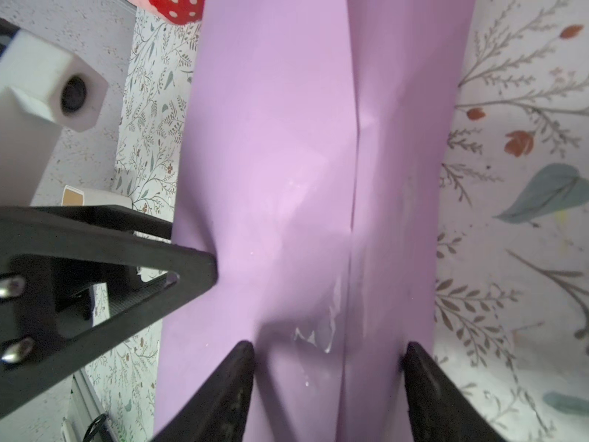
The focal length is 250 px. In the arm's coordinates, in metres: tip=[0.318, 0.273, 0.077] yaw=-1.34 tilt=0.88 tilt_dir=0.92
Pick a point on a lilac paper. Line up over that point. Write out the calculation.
Lilac paper: pixel (317, 123)
Spot straight below the gripper: (326, 355)
Gap right in the picture ≈ 0.019 m (measured parallel to the ground, though from here the point appears left of the landing spot)
Gap up in the picture ≈ 0.072 m
Picture right, in the arm's axes = (cos(yaw), sin(yaw)) = (cos(-1.34), sin(-1.34)) = (0.229, -0.973)
Picture up, in the arm's axes = (-sin(yaw), cos(yaw)) = (0.973, 0.229)
Move = gap right * picture right + gap up * picture up = 0.019 * (0.229, -0.973) + 0.072 * (0.973, 0.229) = (0.074, -0.002) m
Goal = tip + move = (0.318, 0.273) + (0.074, -0.002) = (0.392, 0.271) m
Distance to move = sqrt(0.074^2 + (-0.002)^2) = 0.074 m
Lined up already (within 0.02 m)? 0.074 >= 0.02, so no
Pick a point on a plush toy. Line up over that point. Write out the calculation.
Plush toy: pixel (185, 16)
Spot straight below the gripper: (326, 355)
Gap right in the picture ≈ -0.227 m
Gap up in the picture ≈ 0.304 m
Picture right, in the arm's axes = (cos(yaw), sin(yaw)) = (cos(-1.34), sin(-1.34)) = (0.229, -0.973)
Picture up, in the arm's axes = (-sin(yaw), cos(yaw)) = (0.973, 0.229)
Move = gap right * picture right + gap up * picture up = -0.227 * (0.229, -0.973) + 0.304 * (0.973, 0.229) = (0.244, 0.290) m
Goal = tip + move = (0.318, 0.273) + (0.244, 0.290) = (0.562, 0.563) m
Distance to move = sqrt(0.244^2 + 0.290^2) = 0.379 m
Lined up already (within 0.02 m)? 0.379 >= 0.02, so no
